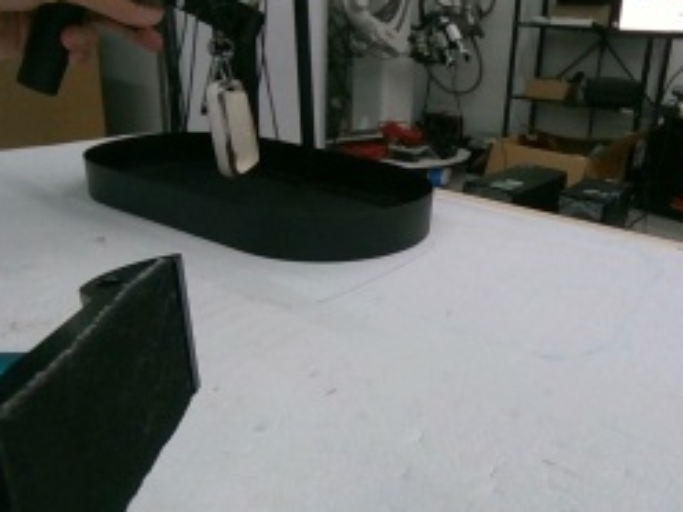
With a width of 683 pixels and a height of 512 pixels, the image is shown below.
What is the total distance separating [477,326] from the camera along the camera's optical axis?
0.931 ft

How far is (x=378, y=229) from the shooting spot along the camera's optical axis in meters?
0.361

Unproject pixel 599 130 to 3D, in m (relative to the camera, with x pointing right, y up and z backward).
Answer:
(1.375, 0.671, -3.050)

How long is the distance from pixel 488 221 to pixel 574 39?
10.230 feet

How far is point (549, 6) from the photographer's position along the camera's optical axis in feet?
10.149

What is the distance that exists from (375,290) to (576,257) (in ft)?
0.465

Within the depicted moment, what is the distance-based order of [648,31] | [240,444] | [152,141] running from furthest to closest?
[648,31] → [152,141] → [240,444]

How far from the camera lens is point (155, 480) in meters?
0.191

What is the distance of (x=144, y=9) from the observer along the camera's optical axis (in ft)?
1.223

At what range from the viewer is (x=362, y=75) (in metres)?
3.262

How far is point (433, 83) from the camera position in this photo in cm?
357.1

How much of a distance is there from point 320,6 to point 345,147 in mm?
969

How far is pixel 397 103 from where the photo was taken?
11.032 feet

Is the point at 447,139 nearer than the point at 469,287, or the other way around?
the point at 469,287

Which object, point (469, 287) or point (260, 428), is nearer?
point (260, 428)

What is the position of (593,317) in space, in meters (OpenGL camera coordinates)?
(0.128, -0.031, -0.291)

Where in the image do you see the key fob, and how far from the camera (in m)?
(232, 128), 0.420 m

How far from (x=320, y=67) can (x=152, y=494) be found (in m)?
2.361
